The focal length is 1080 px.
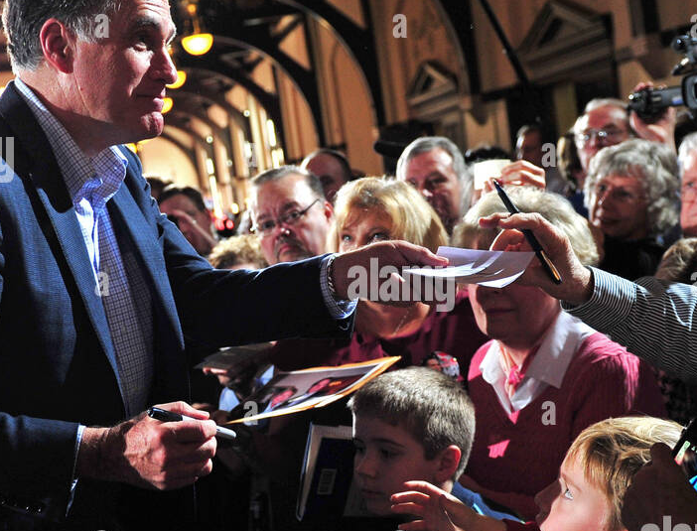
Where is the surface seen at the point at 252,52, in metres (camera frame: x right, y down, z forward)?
(-1.88, -4.21, 21.82)

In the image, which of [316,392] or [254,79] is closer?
[316,392]

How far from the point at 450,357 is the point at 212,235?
107 inches

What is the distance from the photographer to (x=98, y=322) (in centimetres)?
166

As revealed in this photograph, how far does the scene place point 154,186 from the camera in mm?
7074

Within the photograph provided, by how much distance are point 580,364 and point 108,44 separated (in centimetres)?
117

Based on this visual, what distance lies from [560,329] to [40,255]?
117 centimetres

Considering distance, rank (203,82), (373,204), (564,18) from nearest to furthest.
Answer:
(373,204)
(564,18)
(203,82)

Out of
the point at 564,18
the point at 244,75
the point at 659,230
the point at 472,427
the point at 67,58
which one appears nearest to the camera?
the point at 67,58

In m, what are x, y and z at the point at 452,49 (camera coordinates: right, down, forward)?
(1.11, -2.30, 11.66)

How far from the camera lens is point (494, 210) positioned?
2542 millimetres

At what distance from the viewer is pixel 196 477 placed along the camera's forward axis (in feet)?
5.18

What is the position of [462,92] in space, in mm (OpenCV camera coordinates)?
(1124, -1696, 10730)

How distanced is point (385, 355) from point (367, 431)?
1.90ft

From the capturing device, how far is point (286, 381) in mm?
2139

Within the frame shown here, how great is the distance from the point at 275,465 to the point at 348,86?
1356 cm

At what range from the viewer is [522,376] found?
7.58 ft

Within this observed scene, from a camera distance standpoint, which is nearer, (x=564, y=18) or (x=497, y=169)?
(x=497, y=169)

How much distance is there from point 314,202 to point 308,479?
4.91 ft

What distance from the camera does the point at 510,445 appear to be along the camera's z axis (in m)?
2.27

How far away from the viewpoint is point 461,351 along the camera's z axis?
109 inches

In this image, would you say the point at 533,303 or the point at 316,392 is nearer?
the point at 316,392

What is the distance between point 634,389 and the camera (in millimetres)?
2262
